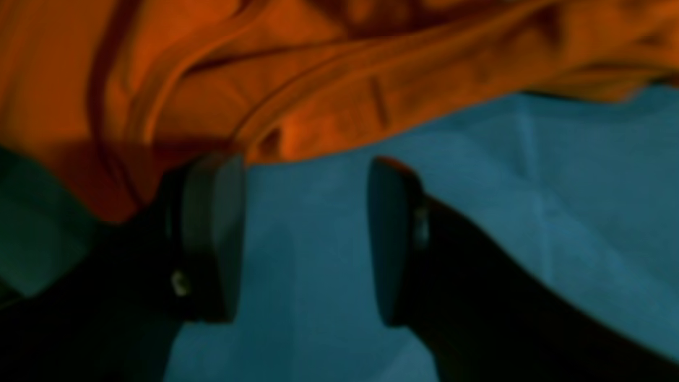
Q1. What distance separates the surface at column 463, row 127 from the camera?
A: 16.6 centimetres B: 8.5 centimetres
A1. A

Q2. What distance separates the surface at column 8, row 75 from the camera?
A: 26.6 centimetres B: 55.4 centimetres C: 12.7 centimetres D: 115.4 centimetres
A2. C

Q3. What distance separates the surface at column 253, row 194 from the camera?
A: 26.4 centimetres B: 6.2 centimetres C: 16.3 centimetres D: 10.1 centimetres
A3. C

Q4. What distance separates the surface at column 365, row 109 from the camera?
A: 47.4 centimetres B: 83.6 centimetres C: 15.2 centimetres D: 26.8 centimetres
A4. C

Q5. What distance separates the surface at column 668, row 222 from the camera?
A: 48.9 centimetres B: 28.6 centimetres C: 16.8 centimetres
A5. C

